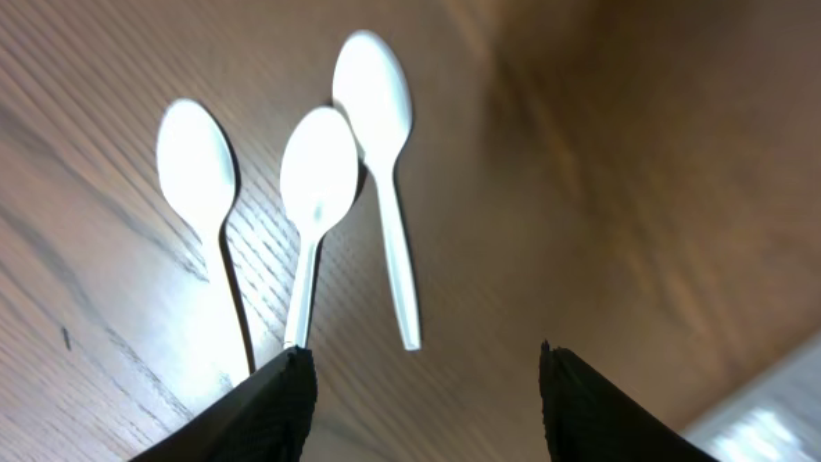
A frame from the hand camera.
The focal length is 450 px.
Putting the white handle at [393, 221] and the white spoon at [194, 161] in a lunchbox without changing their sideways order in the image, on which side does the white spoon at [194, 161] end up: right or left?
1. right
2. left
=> 2
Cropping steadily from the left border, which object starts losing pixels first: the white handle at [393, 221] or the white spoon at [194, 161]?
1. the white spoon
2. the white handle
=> 1
